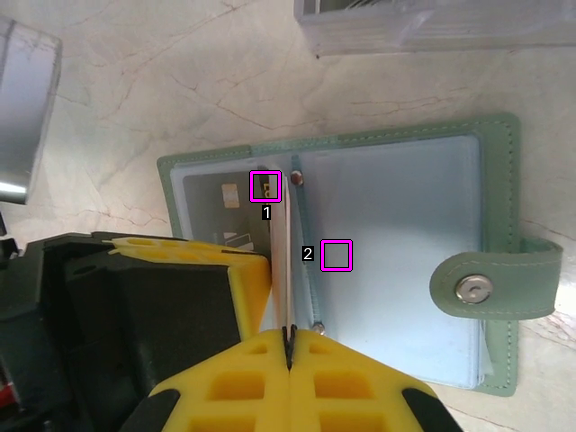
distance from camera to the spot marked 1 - 15.9 cm
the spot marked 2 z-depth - 15.3 cm
